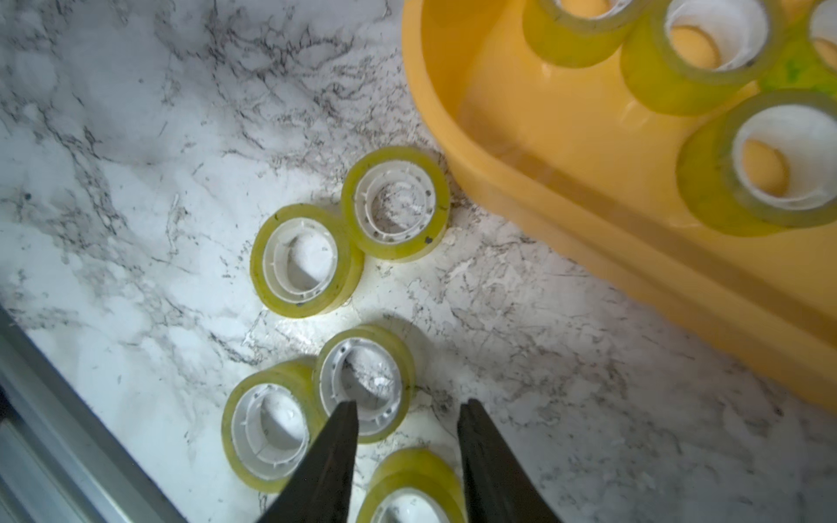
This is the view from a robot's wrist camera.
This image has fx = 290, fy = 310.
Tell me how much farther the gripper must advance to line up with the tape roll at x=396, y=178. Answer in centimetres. 7.8 cm
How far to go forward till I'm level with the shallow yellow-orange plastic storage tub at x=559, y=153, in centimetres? 7.9 cm
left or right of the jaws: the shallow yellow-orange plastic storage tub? Right
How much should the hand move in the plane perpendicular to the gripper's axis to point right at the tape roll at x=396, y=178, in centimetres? 0.7 cm to the left, 5.6 cm up
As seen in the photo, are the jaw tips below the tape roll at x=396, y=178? Yes
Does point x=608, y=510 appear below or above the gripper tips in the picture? Below
